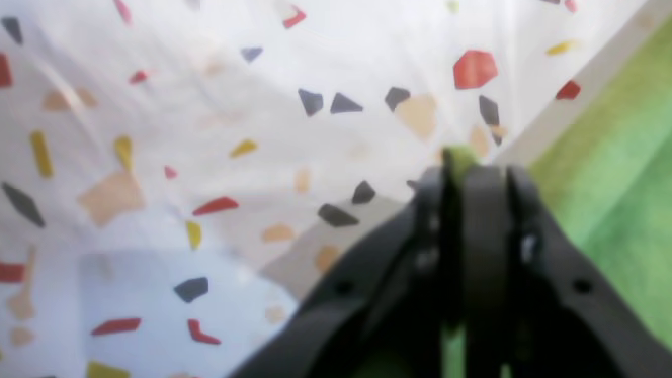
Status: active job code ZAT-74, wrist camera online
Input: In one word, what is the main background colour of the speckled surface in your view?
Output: White
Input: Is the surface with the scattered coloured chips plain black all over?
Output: No, it's mostly white
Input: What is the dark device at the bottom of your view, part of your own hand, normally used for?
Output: Gripping objects
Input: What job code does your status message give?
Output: ZAT-74
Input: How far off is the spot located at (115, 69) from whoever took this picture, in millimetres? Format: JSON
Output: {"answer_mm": 187}
